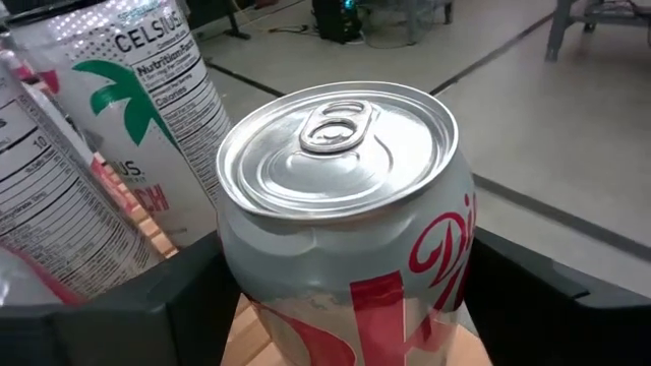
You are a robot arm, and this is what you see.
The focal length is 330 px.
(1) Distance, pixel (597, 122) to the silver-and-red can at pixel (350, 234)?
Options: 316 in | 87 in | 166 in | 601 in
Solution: 87 in
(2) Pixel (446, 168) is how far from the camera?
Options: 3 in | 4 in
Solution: 3 in
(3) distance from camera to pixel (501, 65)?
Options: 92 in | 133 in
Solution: 92 in
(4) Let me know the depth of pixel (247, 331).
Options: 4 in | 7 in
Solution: 7 in
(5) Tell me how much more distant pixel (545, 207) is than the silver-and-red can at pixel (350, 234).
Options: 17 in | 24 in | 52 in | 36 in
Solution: 52 in
